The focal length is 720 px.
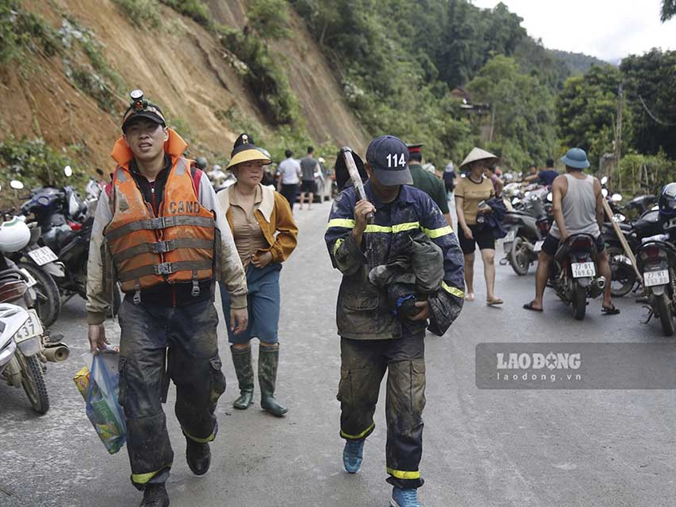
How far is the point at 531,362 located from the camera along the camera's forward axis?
6860mm

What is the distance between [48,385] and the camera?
5845mm

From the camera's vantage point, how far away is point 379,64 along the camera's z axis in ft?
164

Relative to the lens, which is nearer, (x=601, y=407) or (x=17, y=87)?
(x=601, y=407)

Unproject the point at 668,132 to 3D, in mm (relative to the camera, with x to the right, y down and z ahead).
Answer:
(12401, -4544, 27344)

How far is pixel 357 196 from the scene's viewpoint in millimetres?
3967

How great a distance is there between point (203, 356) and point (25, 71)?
41.1 ft

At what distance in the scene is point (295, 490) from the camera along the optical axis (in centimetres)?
414

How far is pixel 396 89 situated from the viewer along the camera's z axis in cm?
5241

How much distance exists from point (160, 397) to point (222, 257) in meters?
0.83

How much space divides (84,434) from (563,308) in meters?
6.20

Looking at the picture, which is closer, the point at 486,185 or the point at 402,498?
the point at 402,498

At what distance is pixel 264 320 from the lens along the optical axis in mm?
5254

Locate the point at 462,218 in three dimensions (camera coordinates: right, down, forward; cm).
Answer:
(152, -43, 891)

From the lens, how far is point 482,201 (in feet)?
29.5

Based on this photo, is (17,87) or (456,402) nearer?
(456,402)

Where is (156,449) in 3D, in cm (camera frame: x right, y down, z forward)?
(-94, 102, 375)

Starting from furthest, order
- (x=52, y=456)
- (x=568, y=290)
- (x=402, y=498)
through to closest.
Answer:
(x=568, y=290)
(x=52, y=456)
(x=402, y=498)

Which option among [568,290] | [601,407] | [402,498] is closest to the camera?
[402,498]

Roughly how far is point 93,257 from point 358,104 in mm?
44409

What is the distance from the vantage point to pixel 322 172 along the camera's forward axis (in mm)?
27510

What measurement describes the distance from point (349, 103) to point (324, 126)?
706 cm

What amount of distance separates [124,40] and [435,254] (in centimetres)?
2106
